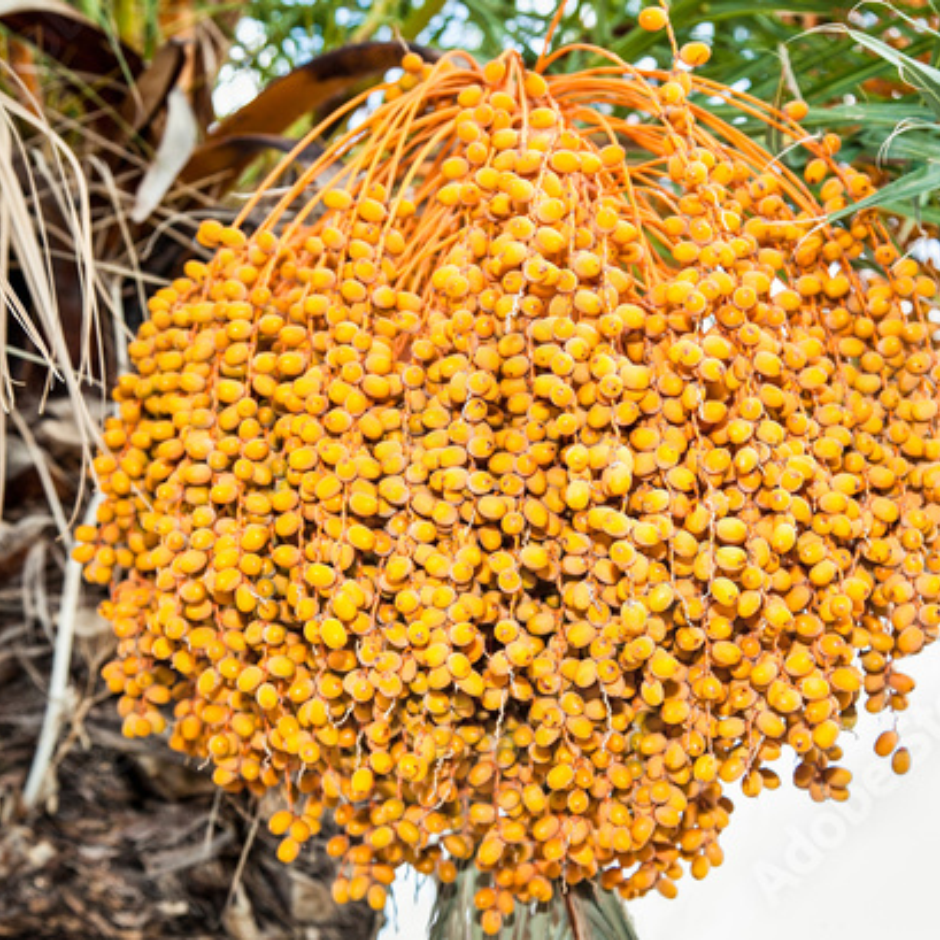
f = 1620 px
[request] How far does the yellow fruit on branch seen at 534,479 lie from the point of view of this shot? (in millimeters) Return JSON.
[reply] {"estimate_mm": 954}
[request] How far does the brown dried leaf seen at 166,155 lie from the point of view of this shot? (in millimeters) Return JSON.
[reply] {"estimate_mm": 1207}
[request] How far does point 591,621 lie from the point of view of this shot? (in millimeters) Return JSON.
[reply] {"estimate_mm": 936}
